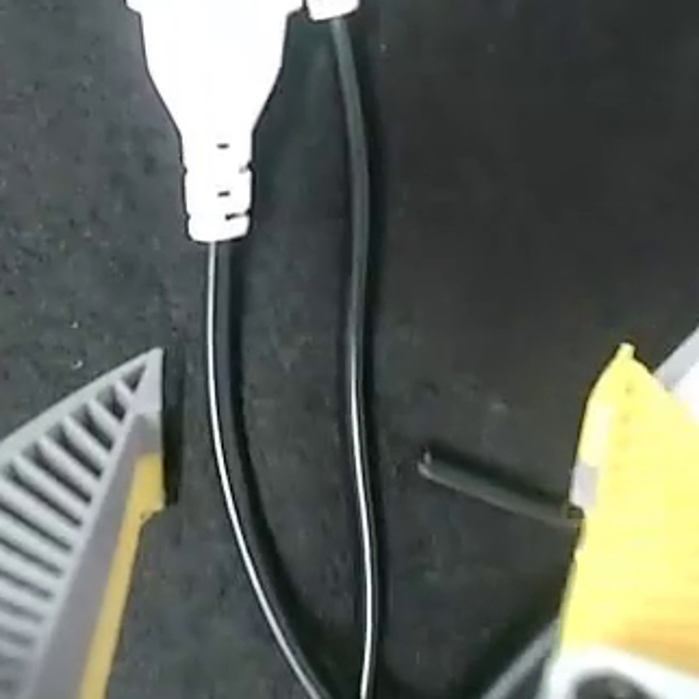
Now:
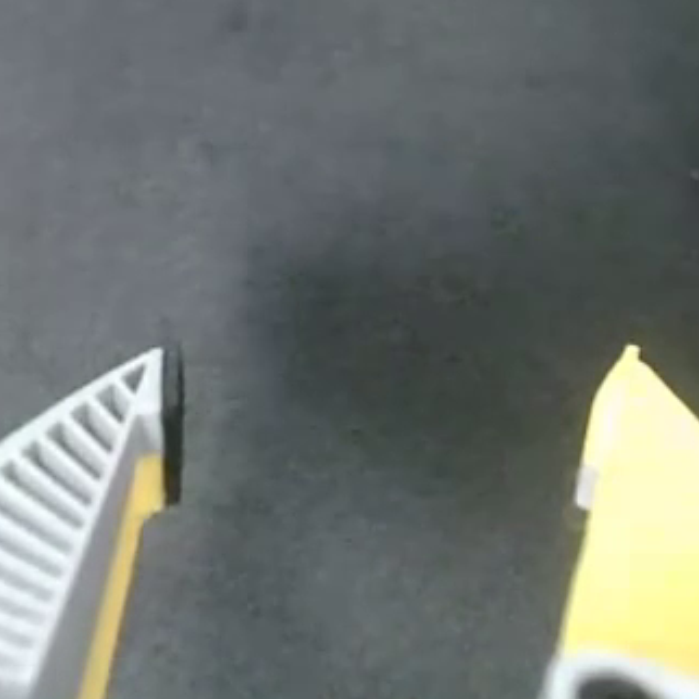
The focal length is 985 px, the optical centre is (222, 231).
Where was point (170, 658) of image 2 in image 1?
out of view
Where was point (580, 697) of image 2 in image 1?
on the gripper
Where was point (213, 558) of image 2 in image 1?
out of view
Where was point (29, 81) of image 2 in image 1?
out of view
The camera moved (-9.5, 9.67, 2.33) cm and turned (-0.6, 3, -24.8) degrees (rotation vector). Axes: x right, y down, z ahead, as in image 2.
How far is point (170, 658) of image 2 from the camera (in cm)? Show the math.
In image 1: out of view, so can't triangulate
Depth ≈ 14.8 cm
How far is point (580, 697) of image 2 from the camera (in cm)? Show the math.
In image 1: it moves with the camera, so can't triangulate
Depth ≈ 7.3 cm
